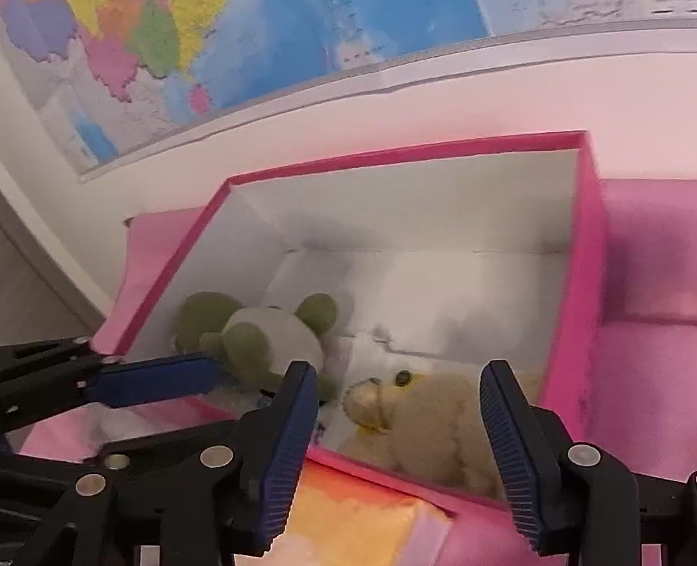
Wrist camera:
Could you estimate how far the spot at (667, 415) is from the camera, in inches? The spot at (667, 415) appears at a camera distance of 6.7 inches.
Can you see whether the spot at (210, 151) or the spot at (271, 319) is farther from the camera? In terms of distance to the camera, between the spot at (210, 151) and the spot at (271, 319) the larger belongs to the spot at (210, 151).
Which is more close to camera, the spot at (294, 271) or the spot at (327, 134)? From the camera's viewpoint, the closer of the spot at (294, 271) and the spot at (327, 134) is the spot at (327, 134).
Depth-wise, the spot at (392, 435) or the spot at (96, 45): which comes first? The spot at (392, 435) and the spot at (96, 45) differ in depth, and the closer of them is the spot at (392, 435).
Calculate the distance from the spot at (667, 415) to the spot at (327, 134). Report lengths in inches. The distance separating the spot at (667, 415) and the spot at (327, 134) is roughly 11.8 inches.
